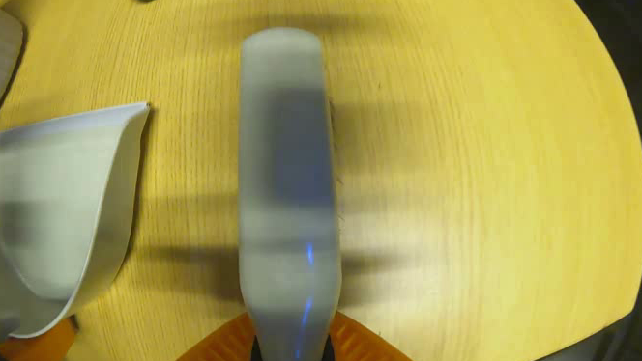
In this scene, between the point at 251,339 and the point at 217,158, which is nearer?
the point at 251,339

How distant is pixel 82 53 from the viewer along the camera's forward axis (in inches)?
6.54

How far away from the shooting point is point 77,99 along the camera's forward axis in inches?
6.39

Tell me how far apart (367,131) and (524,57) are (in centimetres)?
14.5

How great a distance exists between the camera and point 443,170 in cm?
16.3

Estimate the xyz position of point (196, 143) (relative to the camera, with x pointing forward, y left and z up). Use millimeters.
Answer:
(163, 69, 24)

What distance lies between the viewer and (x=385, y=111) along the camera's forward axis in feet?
0.55

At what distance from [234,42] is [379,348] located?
19.9cm

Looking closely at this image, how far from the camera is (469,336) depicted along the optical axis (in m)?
0.15

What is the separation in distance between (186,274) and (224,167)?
0.07 metres

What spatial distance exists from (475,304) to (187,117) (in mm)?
212

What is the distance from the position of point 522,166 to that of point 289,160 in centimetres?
15.3

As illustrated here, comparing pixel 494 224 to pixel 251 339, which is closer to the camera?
pixel 251 339

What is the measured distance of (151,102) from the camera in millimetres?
165

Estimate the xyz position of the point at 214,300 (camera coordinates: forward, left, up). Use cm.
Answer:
(15.3, 5.9, -7.6)

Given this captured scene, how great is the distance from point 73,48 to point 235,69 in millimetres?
150

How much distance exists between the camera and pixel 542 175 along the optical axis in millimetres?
163

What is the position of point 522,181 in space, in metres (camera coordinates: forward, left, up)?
(0.163, -0.126, 0.001)

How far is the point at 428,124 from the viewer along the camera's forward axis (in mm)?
166

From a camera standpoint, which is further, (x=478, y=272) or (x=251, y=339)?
(x=478, y=272)

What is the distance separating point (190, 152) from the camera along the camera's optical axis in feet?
0.53
